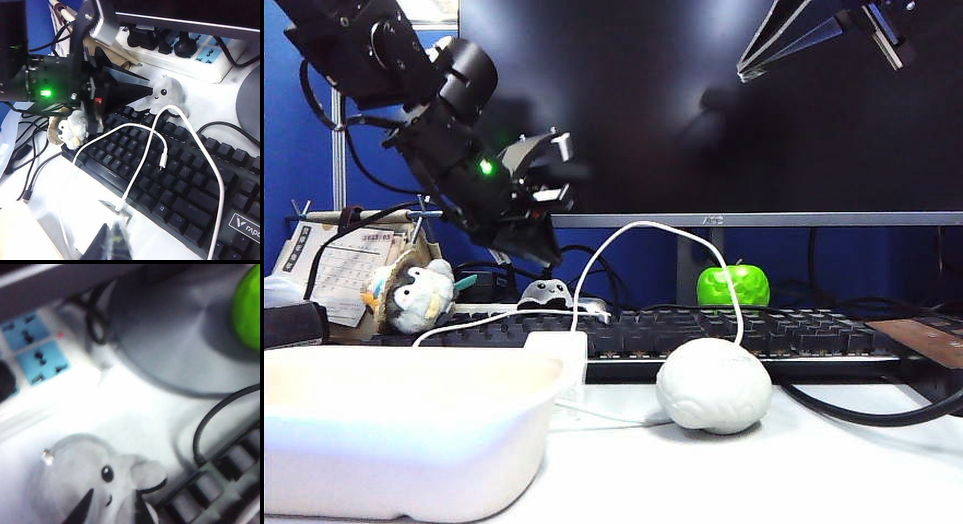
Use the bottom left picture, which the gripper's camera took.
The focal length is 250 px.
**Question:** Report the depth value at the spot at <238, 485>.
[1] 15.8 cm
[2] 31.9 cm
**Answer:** 1

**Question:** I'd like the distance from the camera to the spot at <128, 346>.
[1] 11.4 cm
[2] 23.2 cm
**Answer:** 2

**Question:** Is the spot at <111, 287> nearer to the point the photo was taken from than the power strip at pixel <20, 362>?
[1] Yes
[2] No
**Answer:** 2

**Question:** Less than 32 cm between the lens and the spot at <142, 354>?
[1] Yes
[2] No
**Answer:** 1

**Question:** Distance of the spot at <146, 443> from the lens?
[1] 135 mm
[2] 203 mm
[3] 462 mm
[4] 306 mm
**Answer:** 2

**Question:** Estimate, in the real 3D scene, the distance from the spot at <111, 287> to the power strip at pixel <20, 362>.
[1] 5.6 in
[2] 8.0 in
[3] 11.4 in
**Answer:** 1

